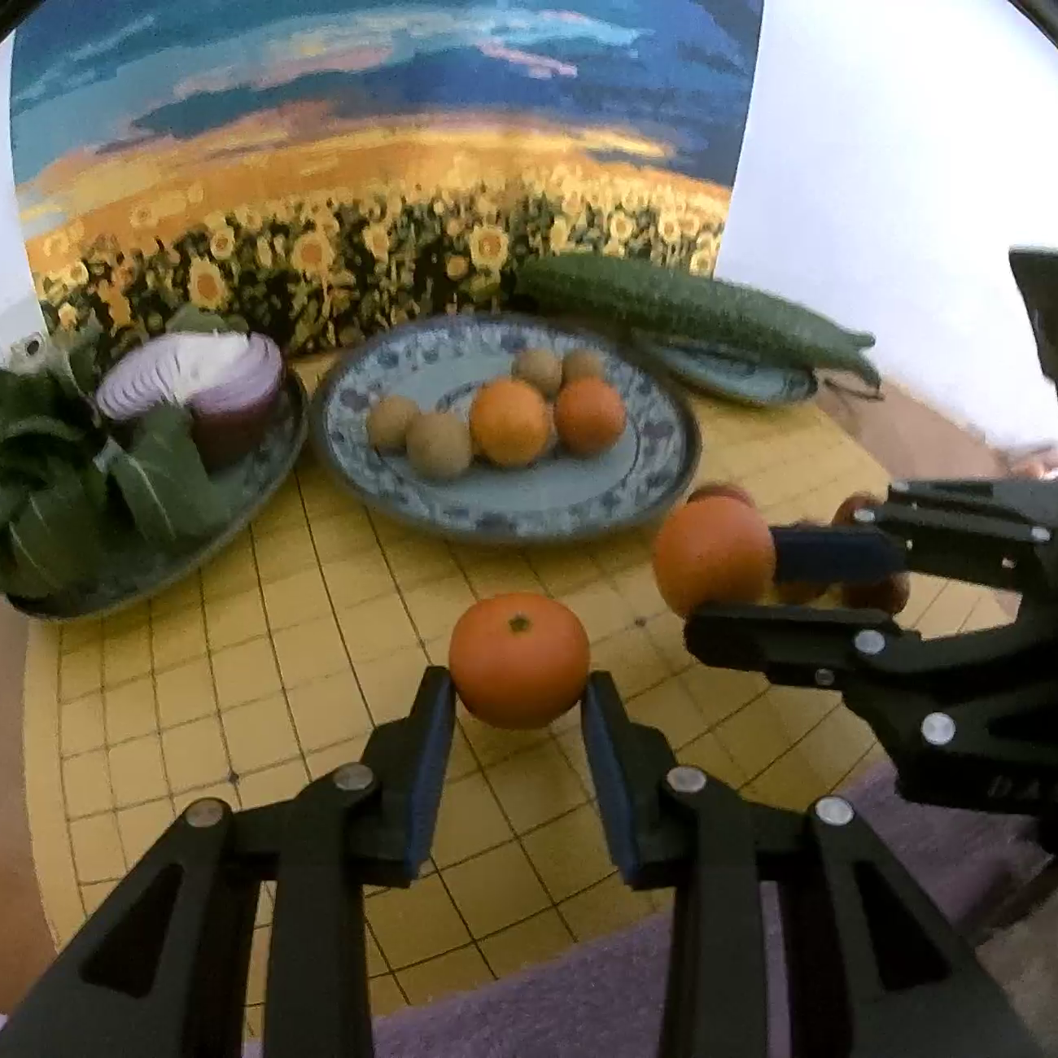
the stemmed orange est. width: 1.3 inches.
camera depth of the yellow grid mat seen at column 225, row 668: 5.5 inches.
